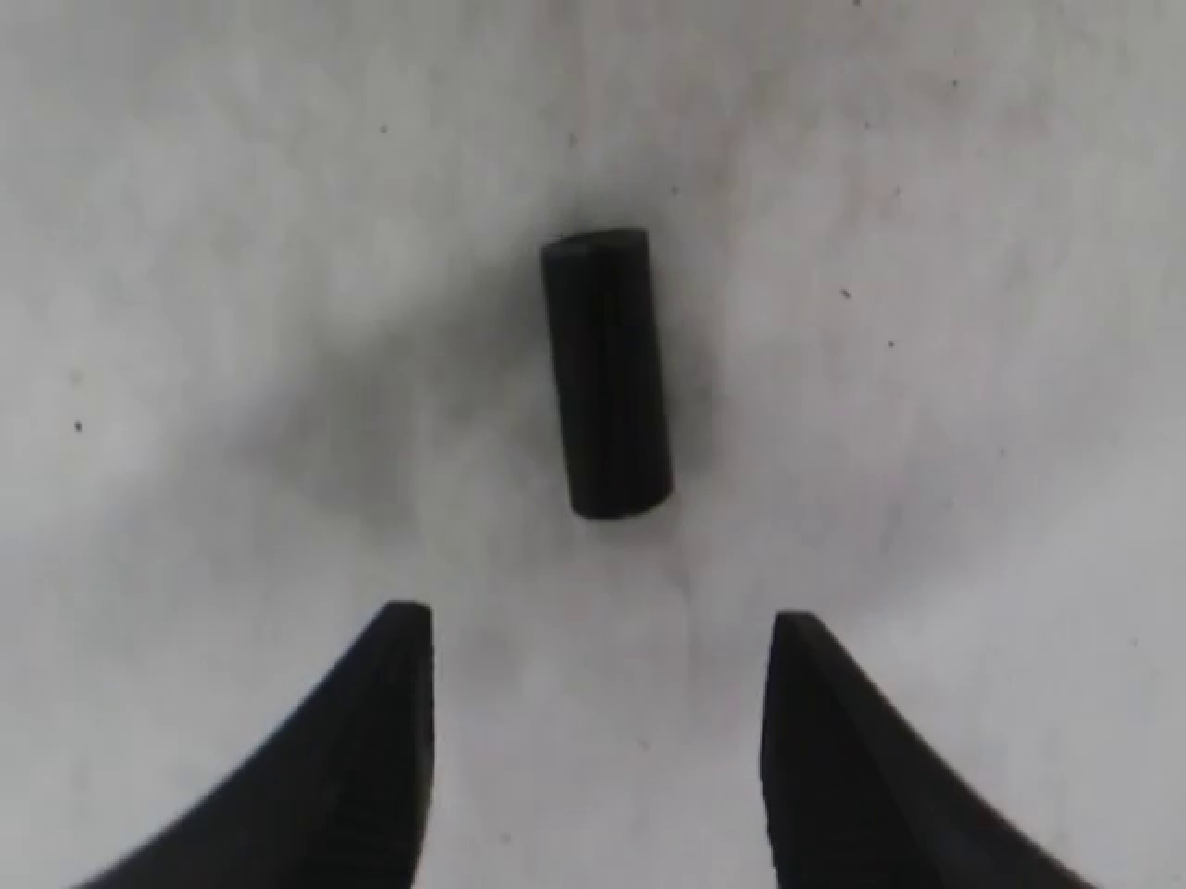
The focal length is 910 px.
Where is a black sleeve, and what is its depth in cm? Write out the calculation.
Location: (605, 397)
Edges: (592, 233), (623, 514)
Span in the image = sqrt((623 - 592)**2 + (514 - 233)**2) = 283 px
Actual span ~ 4.1 cm
Depth = focal length * actual span / span in the image = 910 * 4.1 / 283 = 13.2 cm
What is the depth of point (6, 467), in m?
0.126
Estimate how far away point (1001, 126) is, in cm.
14.2
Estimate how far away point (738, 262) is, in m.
0.139
